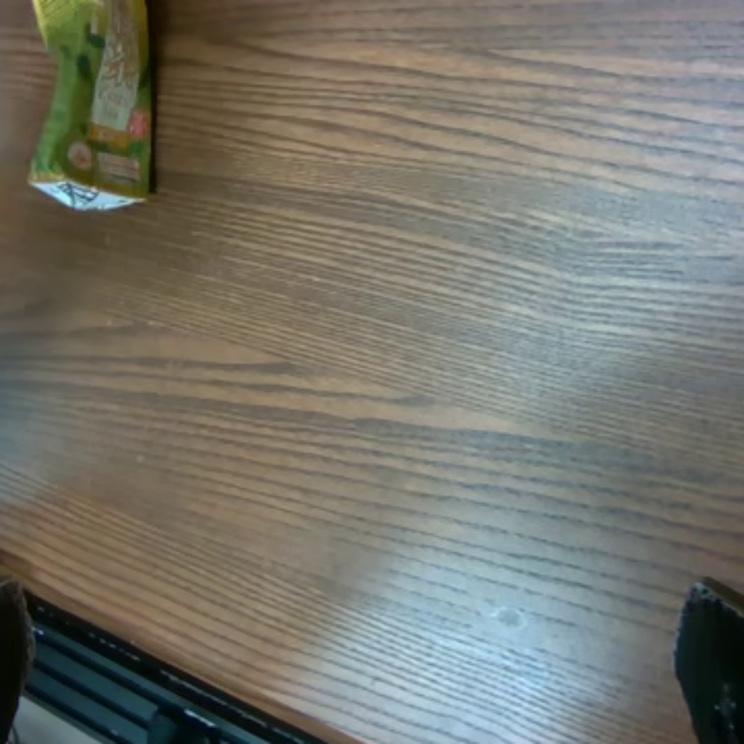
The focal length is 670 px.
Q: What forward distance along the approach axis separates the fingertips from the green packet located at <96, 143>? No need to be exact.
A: 299 millimetres
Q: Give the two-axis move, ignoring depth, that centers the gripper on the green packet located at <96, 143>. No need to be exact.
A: Left 136 millimetres and up 33 millimetres
